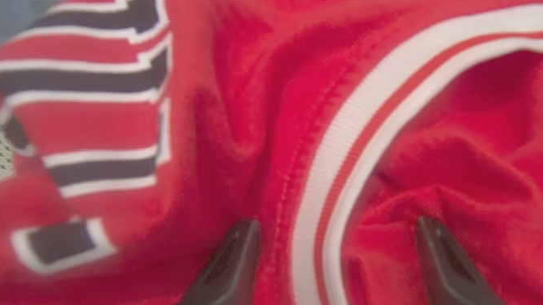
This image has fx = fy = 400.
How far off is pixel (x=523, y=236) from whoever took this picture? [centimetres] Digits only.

8.8

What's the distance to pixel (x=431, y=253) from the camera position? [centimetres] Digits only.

8.3

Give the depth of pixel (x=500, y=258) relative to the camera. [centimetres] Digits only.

8.9

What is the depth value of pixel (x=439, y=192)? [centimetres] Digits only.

10.1

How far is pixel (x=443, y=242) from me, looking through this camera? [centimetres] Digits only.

8.6

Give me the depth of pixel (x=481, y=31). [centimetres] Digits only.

9.8

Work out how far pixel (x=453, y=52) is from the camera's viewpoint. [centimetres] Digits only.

9.6

